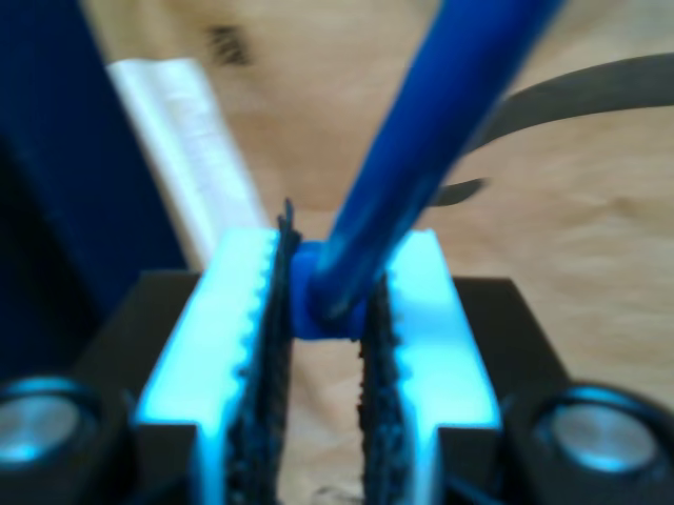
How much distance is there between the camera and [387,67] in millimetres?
297

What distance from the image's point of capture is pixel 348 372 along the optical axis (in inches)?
15.19

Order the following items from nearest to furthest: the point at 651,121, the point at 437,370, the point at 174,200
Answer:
1. the point at 437,370
2. the point at 651,121
3. the point at 174,200

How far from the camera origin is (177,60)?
1.069 feet

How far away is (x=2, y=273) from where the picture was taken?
19.14 inches

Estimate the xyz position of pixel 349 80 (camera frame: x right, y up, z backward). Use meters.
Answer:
(0.002, 0.081, -0.306)

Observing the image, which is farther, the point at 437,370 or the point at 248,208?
the point at 248,208

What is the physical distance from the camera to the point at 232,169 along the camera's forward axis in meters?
0.361

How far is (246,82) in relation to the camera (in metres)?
0.322

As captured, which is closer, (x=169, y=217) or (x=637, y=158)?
(x=637, y=158)

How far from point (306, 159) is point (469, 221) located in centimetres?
9.3

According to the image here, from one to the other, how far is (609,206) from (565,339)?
0.300ft

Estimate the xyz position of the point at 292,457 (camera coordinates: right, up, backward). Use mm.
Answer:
(-36, -142, -442)

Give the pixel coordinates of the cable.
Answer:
(442, 117)

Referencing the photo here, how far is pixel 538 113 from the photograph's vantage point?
298mm

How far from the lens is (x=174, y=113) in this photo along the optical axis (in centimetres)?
34.8

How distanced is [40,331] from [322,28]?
363 millimetres

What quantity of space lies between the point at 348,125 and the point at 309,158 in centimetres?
3.1
